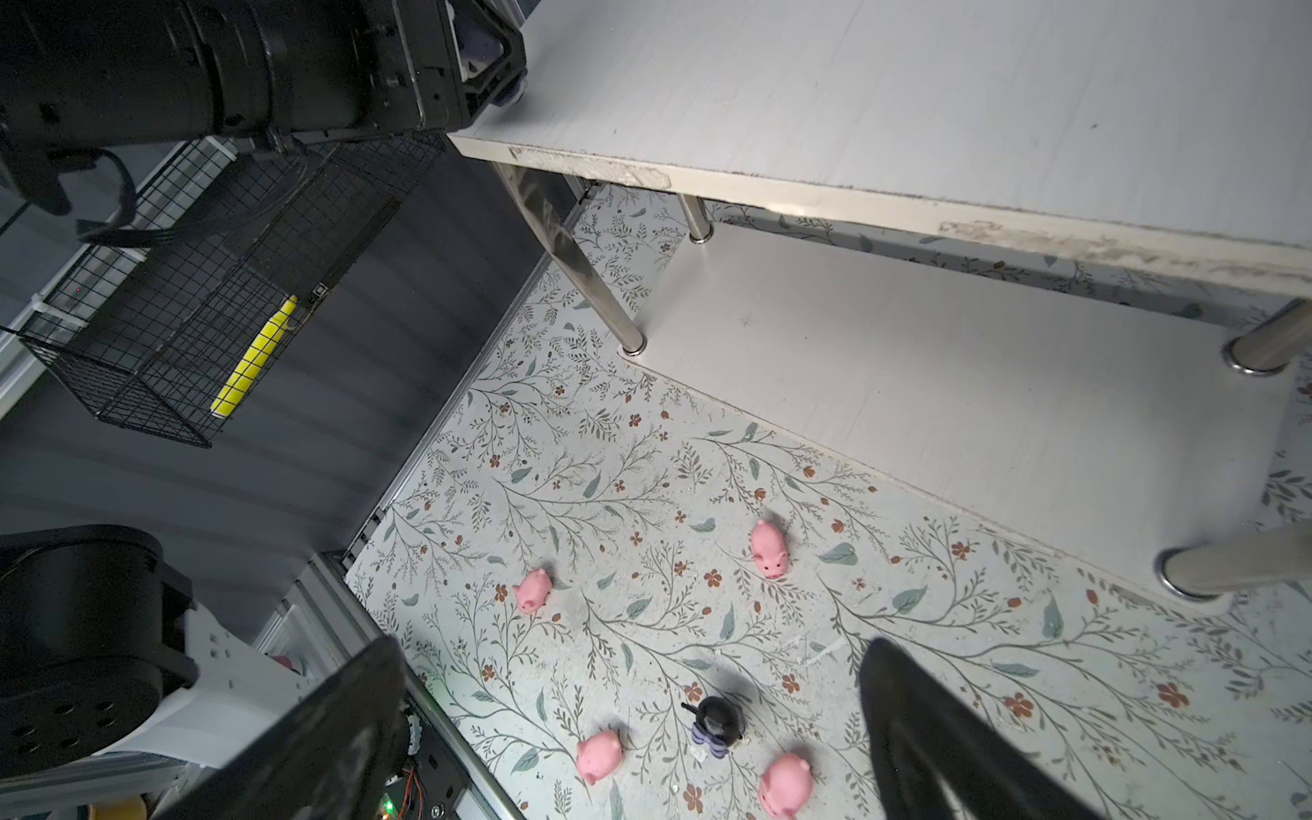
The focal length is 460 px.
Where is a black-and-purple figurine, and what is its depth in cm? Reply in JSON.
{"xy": [717, 724], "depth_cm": 37.3}
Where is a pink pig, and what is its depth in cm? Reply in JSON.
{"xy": [598, 749], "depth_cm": 41.6}
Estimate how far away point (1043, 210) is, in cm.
13.8
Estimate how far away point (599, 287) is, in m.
0.45
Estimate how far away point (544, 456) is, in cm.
60.3
